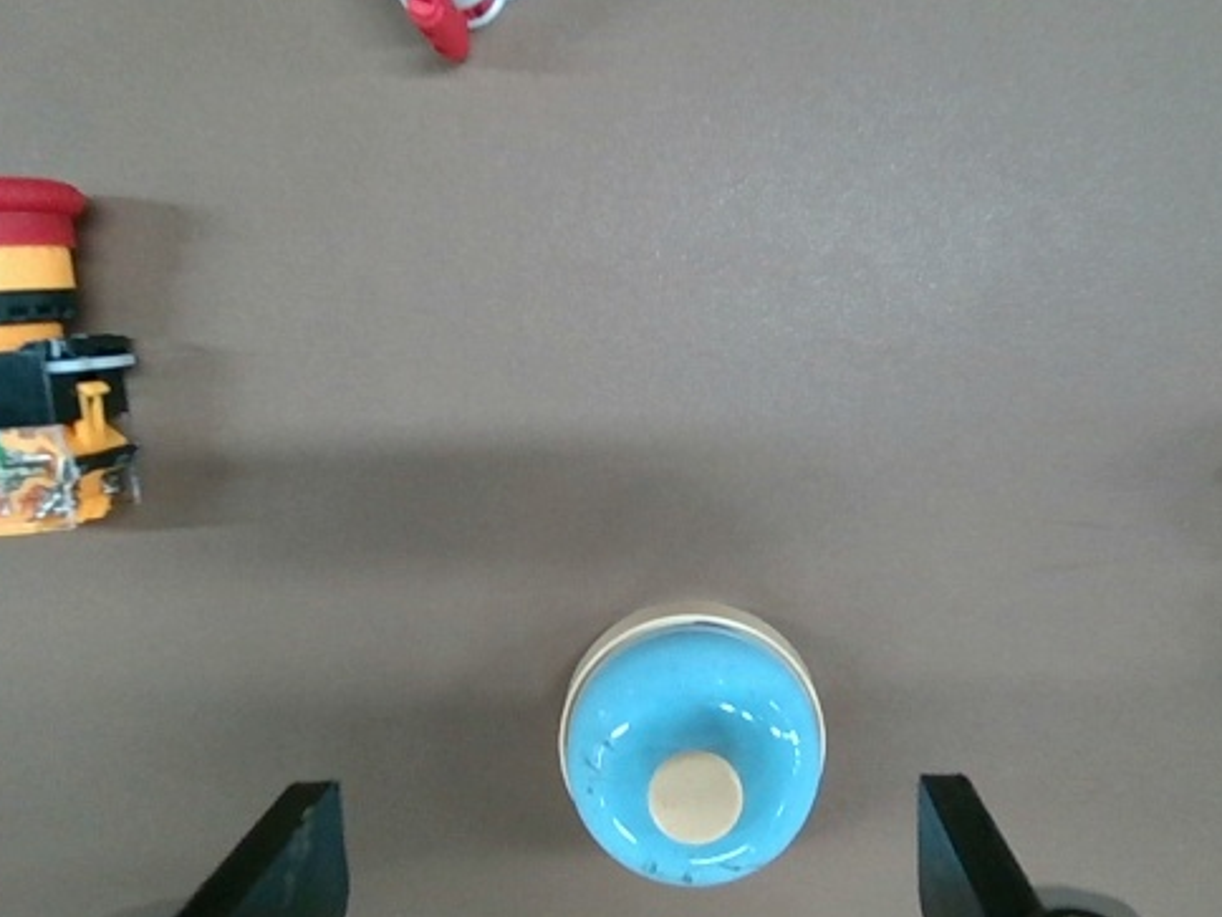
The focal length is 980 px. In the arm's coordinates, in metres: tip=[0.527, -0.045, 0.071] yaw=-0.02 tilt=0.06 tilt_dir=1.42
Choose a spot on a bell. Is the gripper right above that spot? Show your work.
Bell: at (695, 746)
Spot straight below the gripper: (641, 704)
Error right in the image ~ 0.011 m
Error up in the image ~ -0.007 m
Image right, in the arm's axes = (cos(yaw), sin(yaw)) = (cos(-0.02), sin(-0.02)) = (1.000, -0.020)
Image up, in the arm's axes = (-sin(yaw), cos(yaw)) = (0.020, 1.000)
Move = error right * image right + error up * image up = 0.011 * (1.000, -0.020) + (-0.007) * (0.020, 1.000) = (0.011, -0.007) m
Target = tip + move = (0.527, -0.045) + (0.011, -0.007) = (0.538, -0.052) m
Distance to move = sqrt(0.011**2 + (-0.007)**2) = 0.013 m
Lined up (within 0.02 m)? 0.013 < 0.02, so yes
